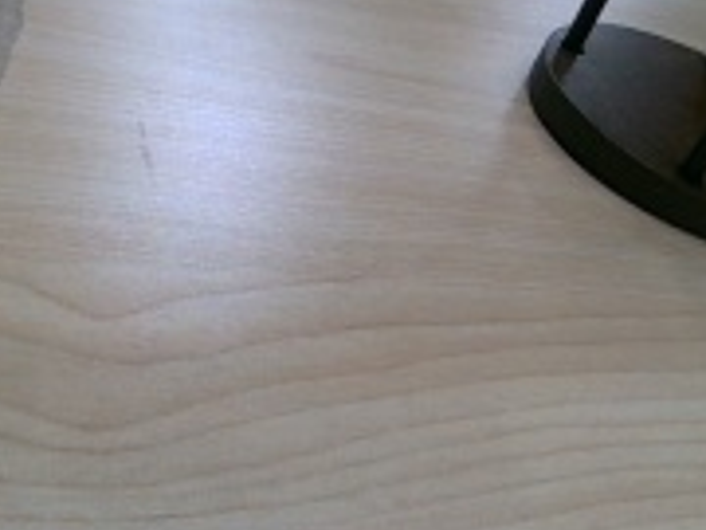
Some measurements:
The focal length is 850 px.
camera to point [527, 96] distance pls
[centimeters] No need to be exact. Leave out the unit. 28
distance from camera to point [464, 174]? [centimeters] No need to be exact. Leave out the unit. 24
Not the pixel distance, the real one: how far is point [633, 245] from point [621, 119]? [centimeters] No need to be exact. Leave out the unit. 5
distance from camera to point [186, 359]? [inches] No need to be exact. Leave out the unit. 6
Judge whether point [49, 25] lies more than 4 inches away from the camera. yes
